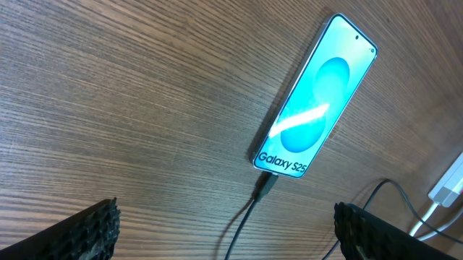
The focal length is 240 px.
The longest side of the phone is approximately 14.6 cm.
The picture puts the phone at a depth of 20.1 cm.
